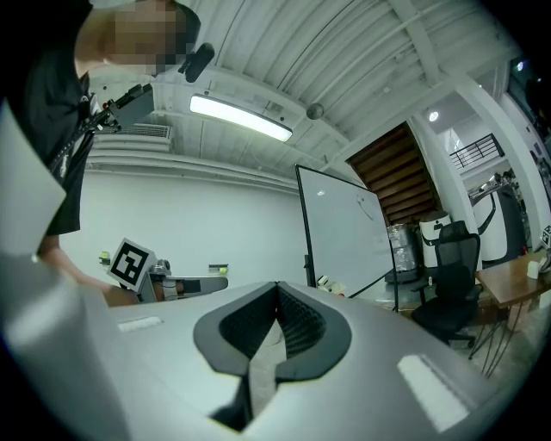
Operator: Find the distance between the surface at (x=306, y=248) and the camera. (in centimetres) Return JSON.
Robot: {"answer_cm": 276.2}
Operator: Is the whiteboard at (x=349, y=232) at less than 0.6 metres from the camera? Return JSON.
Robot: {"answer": false}
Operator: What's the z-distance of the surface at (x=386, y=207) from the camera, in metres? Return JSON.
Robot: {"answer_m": 2.528}
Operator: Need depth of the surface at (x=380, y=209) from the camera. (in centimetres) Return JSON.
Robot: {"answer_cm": 121.9}
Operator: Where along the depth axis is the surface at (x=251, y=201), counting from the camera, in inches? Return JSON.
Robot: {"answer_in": 97.9}
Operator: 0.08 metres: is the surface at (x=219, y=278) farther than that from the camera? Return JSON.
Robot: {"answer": true}
